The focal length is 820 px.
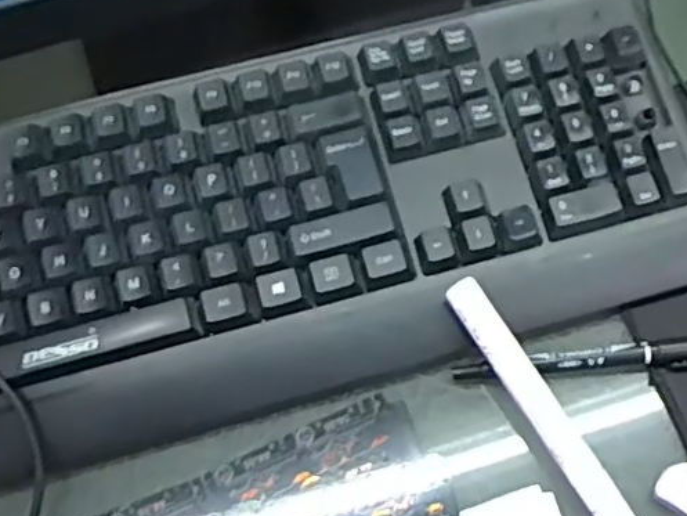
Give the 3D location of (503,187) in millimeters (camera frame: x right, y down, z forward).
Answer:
(75, -32, 374)

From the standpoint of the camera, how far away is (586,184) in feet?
1.21

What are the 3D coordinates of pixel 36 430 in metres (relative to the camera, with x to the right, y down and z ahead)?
(-0.127, 0.075, 0.365)

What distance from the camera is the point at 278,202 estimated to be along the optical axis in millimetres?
378

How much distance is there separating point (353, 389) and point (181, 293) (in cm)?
8.5

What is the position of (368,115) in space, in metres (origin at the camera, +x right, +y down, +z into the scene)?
(0.014, -0.065, 0.392)

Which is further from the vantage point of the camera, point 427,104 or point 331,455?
point 427,104

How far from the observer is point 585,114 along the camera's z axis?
1.247 ft

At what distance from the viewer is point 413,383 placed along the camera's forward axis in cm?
36.7

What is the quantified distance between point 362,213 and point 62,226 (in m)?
0.13

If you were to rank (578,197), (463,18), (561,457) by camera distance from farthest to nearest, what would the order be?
1. (463,18)
2. (578,197)
3. (561,457)

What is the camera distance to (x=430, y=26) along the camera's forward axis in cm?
40.6

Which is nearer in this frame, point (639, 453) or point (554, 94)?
point (639, 453)

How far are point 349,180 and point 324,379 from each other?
90mm

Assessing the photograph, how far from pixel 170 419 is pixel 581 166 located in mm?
218

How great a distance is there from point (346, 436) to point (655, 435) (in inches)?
5.42

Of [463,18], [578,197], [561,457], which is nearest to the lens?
[561,457]

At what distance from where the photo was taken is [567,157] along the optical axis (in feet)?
1.22

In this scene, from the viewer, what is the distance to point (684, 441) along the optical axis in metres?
0.34

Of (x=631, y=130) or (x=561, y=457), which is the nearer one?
(x=561, y=457)

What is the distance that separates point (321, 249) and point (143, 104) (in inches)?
4.24

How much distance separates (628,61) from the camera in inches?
15.51

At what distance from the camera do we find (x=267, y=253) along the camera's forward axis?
37.0 centimetres
